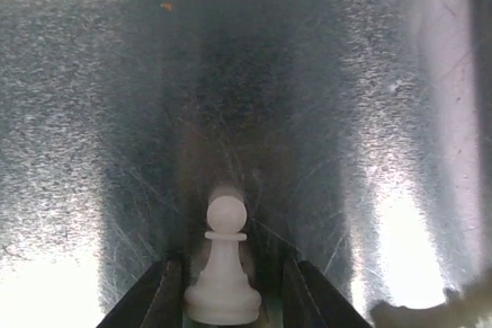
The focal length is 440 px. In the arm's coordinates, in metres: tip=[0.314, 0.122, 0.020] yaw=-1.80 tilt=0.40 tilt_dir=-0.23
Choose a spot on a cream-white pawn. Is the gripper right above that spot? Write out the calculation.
Cream-white pawn: pixel (222, 298)
Spot straight below the gripper: (231, 288)
Offset right in the image ≈ -0.002 m
Offset up in the image ≈ 0.000 m
Image right, in the arm's axes = (cos(yaw), sin(yaw)) = (cos(-1.80), sin(-1.80)) = (-0.227, -0.974)
Image up, in the arm's axes = (-sin(yaw), cos(yaw)) = (0.974, -0.227)
Move = offset right × image right + offset up × image up = -0.002 × (-0.227, -0.974) + 0.000 × (0.974, -0.227) = (0.000, 0.002) m
Target = tip + move = (0.314, 0.122) + (0.000, 0.002) = (0.314, 0.124) m
Distance to move = √(0.000² + 0.002²) = 0.002 m
Lined up (within 0.02 m)? 0.002 < 0.02, so yes
